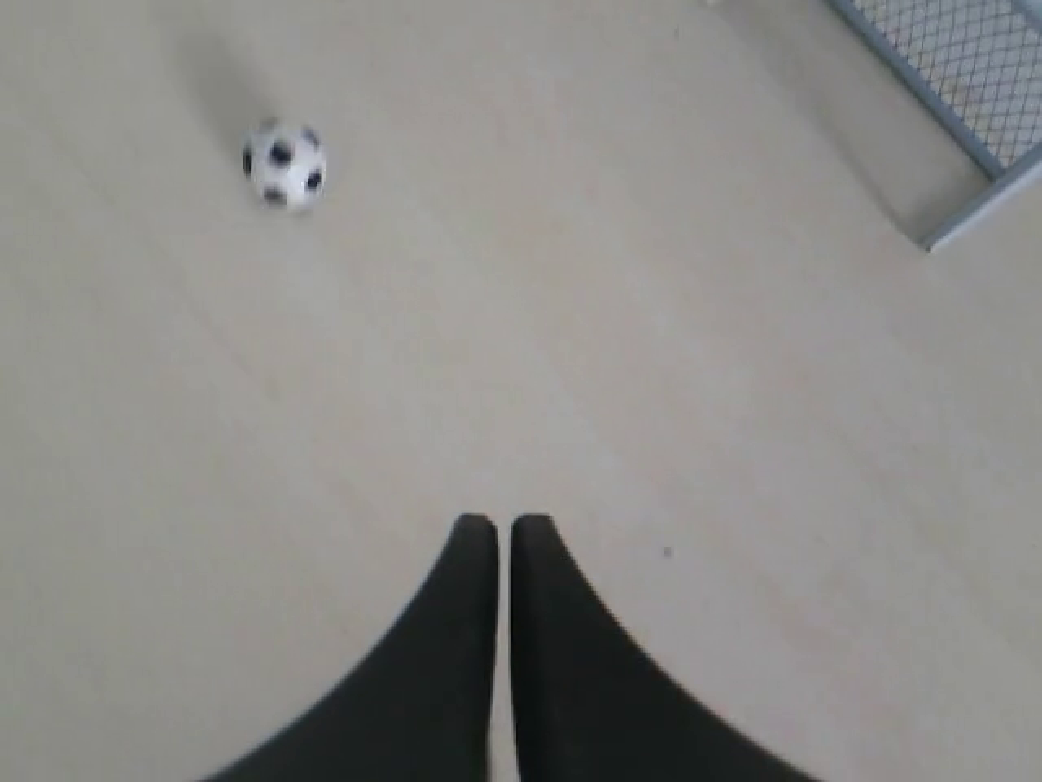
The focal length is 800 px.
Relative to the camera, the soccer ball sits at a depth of 38.0 cm.
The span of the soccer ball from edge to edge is 3.8 cm.
